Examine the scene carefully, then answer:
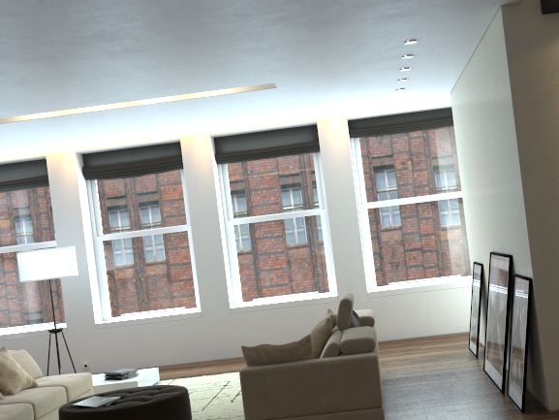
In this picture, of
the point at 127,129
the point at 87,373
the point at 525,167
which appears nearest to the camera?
the point at 525,167

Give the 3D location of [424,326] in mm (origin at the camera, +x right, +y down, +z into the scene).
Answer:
(1915, 1532, 11195)

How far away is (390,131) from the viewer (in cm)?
1154

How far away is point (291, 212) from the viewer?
11780 mm

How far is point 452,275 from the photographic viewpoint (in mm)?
11457

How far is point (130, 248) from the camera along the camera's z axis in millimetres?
11977

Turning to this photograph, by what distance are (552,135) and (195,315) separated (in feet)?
21.2

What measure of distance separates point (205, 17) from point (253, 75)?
2103mm

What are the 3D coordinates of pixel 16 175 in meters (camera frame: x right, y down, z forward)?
(-3.62, -0.48, 12.11)

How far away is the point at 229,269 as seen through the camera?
38.6ft

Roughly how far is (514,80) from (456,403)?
2.60 meters

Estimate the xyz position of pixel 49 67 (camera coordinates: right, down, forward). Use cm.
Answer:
(-174, -108, 667)

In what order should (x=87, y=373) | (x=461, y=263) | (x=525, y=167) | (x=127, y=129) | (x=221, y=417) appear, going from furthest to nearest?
(x=461, y=263), (x=127, y=129), (x=87, y=373), (x=221, y=417), (x=525, y=167)

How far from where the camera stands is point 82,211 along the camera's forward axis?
1175 cm

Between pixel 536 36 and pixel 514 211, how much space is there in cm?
135

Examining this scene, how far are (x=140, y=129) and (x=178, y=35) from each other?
4.34m

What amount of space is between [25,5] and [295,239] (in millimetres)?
7058

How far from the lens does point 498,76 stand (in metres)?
6.72

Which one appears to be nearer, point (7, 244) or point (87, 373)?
point (87, 373)

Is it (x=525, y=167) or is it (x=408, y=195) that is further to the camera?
(x=408, y=195)

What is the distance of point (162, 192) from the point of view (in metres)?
12.0

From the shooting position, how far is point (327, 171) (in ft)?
37.3
